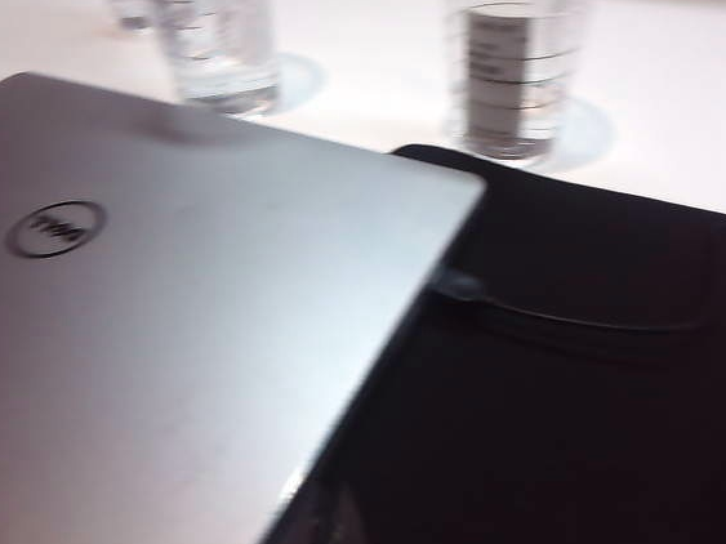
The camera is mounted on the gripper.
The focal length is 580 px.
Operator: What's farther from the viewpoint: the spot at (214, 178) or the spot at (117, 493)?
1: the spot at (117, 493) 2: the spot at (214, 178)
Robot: 2
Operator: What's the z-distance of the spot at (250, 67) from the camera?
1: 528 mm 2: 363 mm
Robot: 2
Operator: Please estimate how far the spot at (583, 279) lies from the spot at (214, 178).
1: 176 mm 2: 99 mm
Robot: 1
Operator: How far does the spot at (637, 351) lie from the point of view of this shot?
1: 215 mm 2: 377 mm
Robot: 1
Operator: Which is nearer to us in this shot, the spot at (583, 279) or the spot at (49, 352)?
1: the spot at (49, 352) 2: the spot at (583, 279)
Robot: 1
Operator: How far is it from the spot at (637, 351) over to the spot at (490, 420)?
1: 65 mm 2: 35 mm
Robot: 1
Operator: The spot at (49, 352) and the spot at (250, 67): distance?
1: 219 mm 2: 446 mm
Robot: 1
